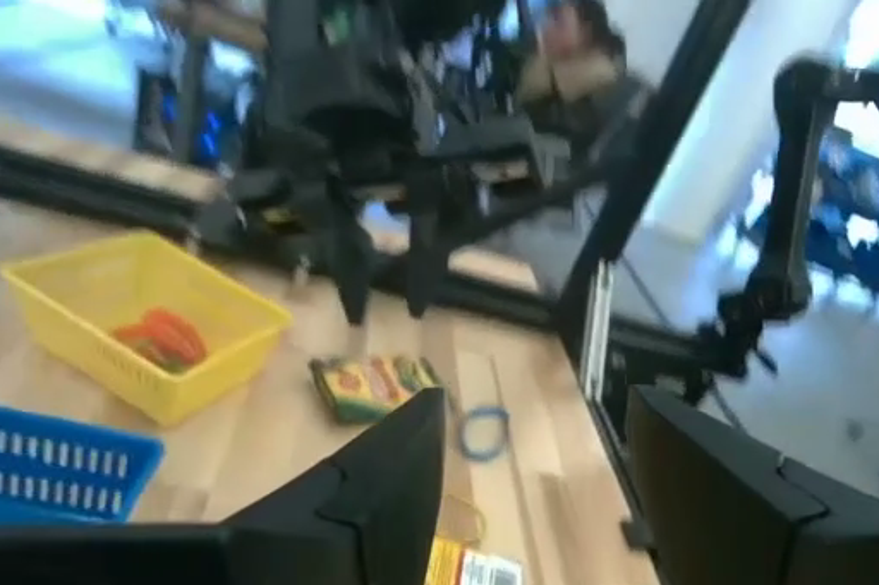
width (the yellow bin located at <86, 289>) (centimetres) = 16
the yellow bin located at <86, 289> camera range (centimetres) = 41
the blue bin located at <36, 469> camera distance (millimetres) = 287
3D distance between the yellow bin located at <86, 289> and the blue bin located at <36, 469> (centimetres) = 18
